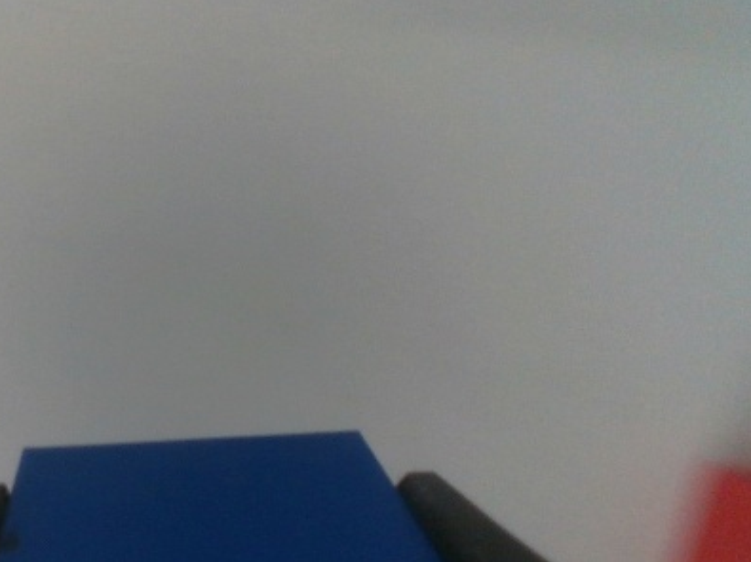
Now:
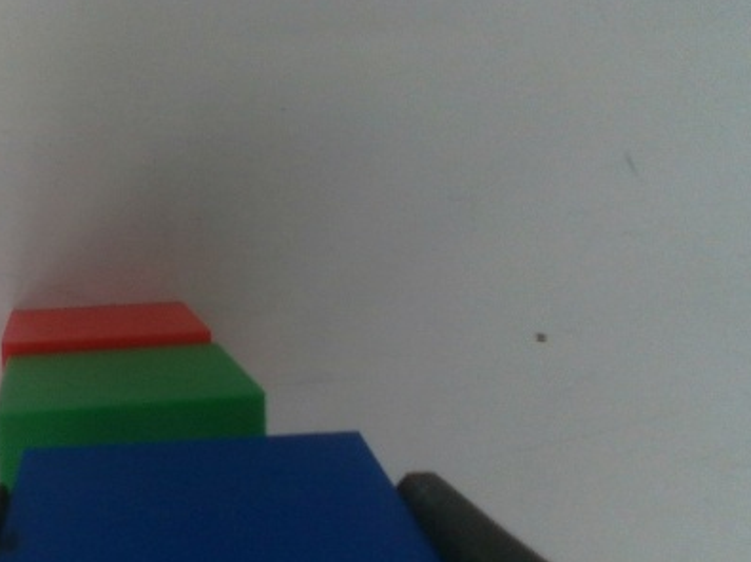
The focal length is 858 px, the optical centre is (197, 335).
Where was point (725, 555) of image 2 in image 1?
out of view
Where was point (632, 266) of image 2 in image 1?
out of view
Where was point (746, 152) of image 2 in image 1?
out of view
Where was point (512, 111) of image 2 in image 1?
out of view
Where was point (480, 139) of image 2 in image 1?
out of view
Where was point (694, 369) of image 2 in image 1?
out of view
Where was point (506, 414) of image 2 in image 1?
out of view
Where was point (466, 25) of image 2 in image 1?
out of view
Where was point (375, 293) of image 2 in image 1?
out of view
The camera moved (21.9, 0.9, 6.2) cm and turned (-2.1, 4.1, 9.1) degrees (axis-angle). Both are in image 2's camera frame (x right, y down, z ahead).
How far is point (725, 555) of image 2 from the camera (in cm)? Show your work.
In image 1: out of view, so can't triangulate
Depth ≈ 28.9 cm
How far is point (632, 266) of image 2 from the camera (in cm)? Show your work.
In image 1: out of view, so can't triangulate
Depth ≈ 26.9 cm
